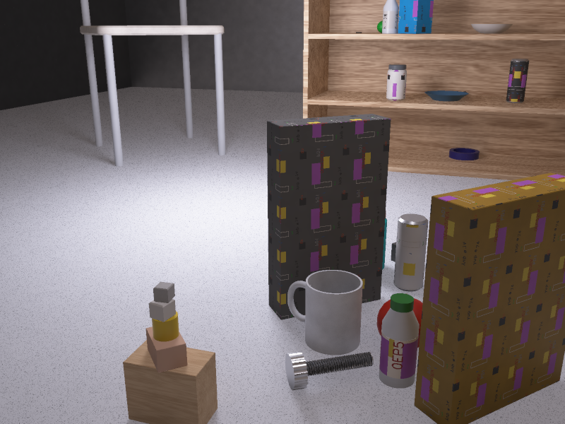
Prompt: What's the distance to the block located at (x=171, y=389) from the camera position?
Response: 66.0cm

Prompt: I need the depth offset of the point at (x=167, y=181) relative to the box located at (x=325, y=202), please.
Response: 86.5cm

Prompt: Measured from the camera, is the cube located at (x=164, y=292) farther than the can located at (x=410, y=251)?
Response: No

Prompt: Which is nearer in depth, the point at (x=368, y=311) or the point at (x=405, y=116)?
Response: The point at (x=368, y=311)

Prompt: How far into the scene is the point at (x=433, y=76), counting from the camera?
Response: 201.5cm

